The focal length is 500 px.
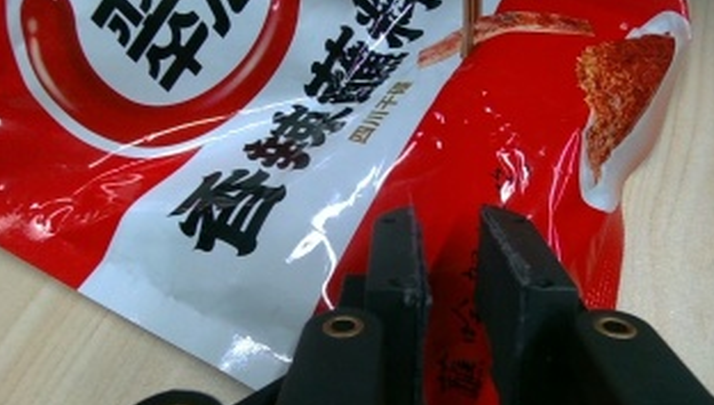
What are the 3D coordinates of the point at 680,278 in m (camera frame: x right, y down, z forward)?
(0.086, 0.020, 0.123)

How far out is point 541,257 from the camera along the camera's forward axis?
0.251ft

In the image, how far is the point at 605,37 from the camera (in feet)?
0.44

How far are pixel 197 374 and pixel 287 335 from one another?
21 millimetres

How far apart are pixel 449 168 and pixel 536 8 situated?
73 millimetres

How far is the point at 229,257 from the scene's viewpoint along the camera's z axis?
0.367 ft

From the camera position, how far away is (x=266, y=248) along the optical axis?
4.31 inches

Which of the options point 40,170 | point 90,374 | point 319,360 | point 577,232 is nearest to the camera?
point 319,360

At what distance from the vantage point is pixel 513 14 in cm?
14.7

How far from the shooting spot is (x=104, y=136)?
0.497 feet

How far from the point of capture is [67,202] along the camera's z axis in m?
0.14

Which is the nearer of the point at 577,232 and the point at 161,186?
the point at 577,232

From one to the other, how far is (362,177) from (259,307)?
3.6 centimetres

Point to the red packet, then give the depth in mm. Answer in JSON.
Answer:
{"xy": [266, 115], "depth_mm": 148}

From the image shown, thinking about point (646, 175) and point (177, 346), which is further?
point (646, 175)

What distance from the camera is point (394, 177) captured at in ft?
0.36

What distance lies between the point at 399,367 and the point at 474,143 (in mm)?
58

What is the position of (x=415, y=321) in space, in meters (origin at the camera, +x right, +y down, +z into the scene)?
(0.009, 0.018, 0.073)
